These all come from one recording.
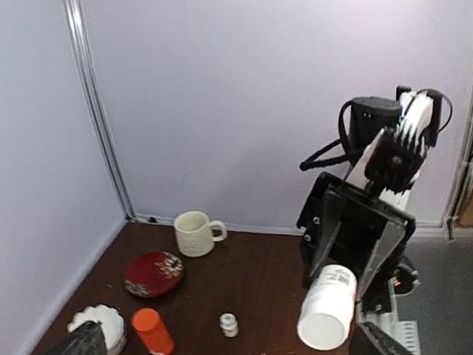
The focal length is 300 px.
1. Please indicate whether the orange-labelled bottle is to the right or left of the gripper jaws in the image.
left
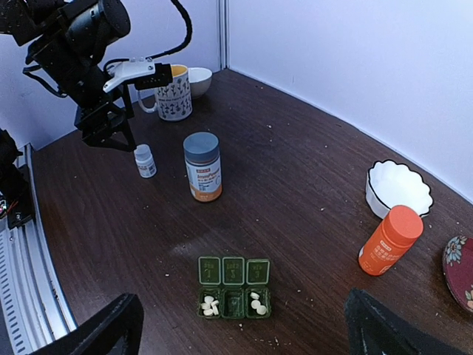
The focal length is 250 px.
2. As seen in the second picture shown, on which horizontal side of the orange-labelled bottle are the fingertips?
left
